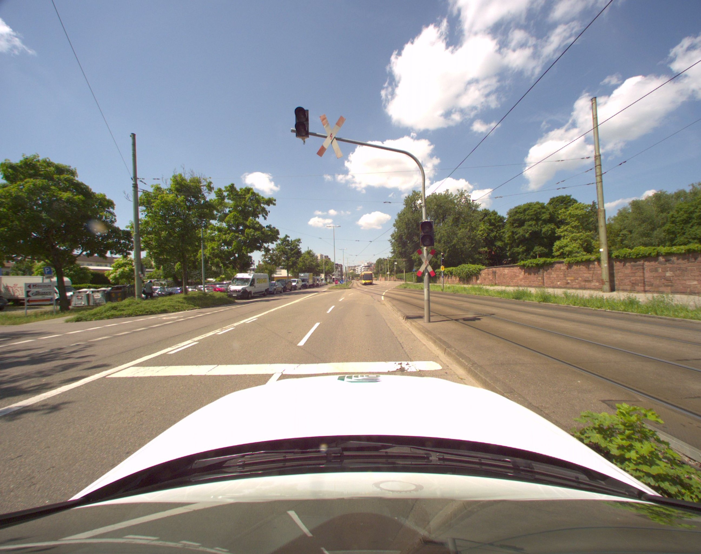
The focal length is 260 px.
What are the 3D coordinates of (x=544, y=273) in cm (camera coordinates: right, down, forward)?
(1437, -13, 1998)

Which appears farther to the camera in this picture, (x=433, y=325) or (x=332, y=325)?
(x=332, y=325)

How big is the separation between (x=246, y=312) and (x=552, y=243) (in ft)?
303

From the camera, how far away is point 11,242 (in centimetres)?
1483

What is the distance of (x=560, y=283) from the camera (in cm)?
1853

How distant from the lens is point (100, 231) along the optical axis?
1997 centimetres

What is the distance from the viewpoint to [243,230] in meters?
28.8

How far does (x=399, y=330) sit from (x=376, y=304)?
23.7 ft

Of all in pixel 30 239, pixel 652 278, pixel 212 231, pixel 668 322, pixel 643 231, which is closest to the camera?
pixel 668 322

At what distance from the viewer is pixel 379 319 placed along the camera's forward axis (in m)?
9.49

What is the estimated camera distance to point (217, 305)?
18865 millimetres

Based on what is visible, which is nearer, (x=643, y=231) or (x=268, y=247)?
(x=268, y=247)

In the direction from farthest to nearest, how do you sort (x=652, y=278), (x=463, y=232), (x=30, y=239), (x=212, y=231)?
(x=463, y=232) → (x=212, y=231) → (x=30, y=239) → (x=652, y=278)

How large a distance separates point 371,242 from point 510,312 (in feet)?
68.3

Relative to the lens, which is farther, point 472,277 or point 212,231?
point 472,277

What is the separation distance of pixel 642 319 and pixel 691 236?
2411 inches

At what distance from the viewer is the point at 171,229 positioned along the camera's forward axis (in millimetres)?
18464

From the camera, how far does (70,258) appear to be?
19.1 m

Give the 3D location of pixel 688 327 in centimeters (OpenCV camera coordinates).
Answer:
(772, 120, 607)

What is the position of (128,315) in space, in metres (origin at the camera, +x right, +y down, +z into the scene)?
(-12.17, 2.11, 14.08)

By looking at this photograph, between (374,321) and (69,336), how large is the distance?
9849mm

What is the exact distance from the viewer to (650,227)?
5419cm

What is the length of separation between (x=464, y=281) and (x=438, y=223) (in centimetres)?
2206
